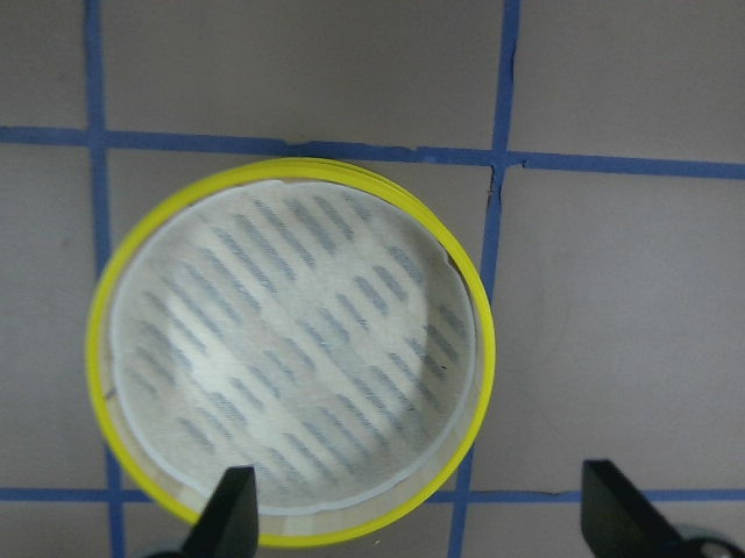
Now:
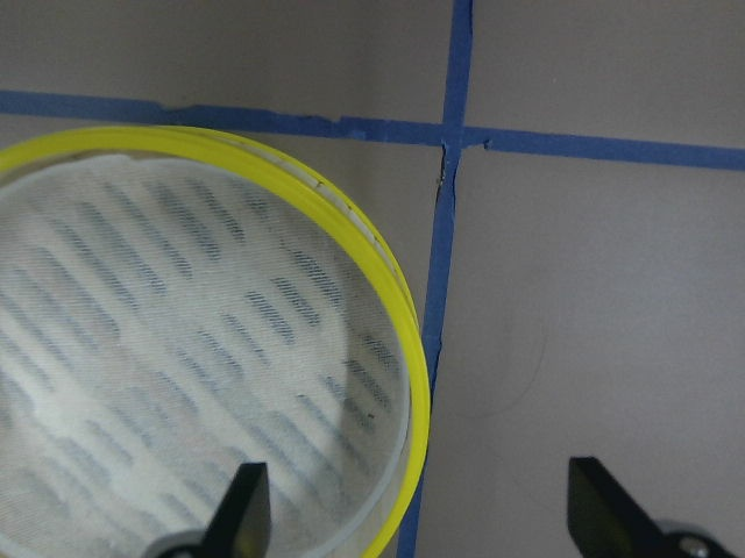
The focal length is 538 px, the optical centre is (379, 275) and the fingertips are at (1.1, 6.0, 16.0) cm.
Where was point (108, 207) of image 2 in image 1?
[258, 218]
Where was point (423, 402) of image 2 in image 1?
[491, 353]
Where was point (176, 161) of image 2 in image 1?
[313, 183]
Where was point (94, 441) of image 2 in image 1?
[236, 393]
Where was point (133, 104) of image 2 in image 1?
[265, 141]
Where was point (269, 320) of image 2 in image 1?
[370, 297]
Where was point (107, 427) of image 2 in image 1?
[247, 382]
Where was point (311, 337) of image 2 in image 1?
[400, 309]
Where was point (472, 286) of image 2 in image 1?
[513, 270]
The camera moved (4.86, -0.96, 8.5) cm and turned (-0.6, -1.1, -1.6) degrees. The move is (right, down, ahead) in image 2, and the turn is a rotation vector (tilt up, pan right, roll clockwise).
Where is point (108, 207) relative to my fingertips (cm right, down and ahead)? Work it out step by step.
Match in image 1: (258, 218)
Lens distortion: small
With the camera's turn undone = (258, 218) rotated by (0.6, 1.1, 1.6) degrees = (270, 209)
Shift in x = 270 - 108 = 162 px
Pixels from centre = 270 - 379 = -109 px
Depth = (focal length · move right - pixels from centre · move ahead) / shift = (538 · 4.86 - (-109) · 8.5) / 162 = (2614.68 - (-926.5)) / 162 = 3541.18 / 162 = 21.9 cm
Right of the camera = (x - centre x) · depth / focal length = (108 - 379) · 21.9 / 538 = -11.0 cm
Down from the camera = (y - centre y) · depth / focal length = (207 - 275) · 21.9 / 538 = -2.8 cm
Offset = (right, down, depth) - fingertips = (-11.0, -2.8, 21.9) - (1.1, 6.0, 16.0) = (-12.1, -8.8, 5.9) cm
Is that point where the fingertips would close? no
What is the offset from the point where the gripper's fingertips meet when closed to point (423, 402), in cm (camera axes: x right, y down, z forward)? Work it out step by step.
Match in image 1: (491, 353)
Lens distortion: small
With the camera's turn undone = (491, 353) rotated by (0.6, 1.1, 1.6) degrees = (499, 351)
Shift in x = 499 - 423 = 76 px
Pixels from centre = 499 - 379 = 120 px
Depth = (focal length · move right - pixels from centre · move ahead) / shift = (538 · 4.86 - 120 · 8.5) / 76 = (2614.68 - 1020) / 76 = 1594.68 / 76 = 21.0 cm
Right of the camera = (x - centre x) · depth / focal length = (423 - 379) · 21.0 / 538 = 1.7 cm
Down from the camera = (y - centre y) · depth / focal length = (402 - 275) · 21.0 / 538 = 5.0 cm
Offset = (right, down, depth) - fingertips = (1.7, 5.0, 21.0) - (1.1, 6.0, 16.0) = (0.6, -1.0, 5.0) cm
Is that point where the fingertips would close? no
